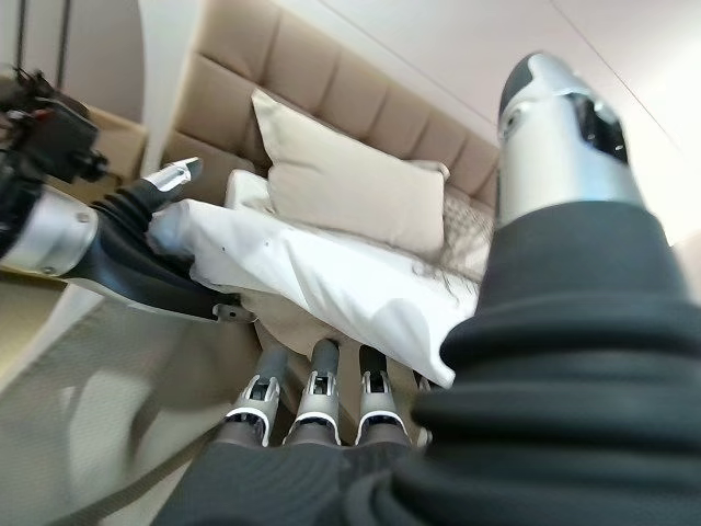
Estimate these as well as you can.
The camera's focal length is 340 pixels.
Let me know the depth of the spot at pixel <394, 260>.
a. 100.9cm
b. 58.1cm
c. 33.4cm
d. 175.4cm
a. 100.9cm
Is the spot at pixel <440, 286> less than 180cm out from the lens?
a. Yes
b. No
a. Yes
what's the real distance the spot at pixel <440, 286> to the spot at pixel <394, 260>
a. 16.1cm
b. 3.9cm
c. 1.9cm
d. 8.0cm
a. 16.1cm
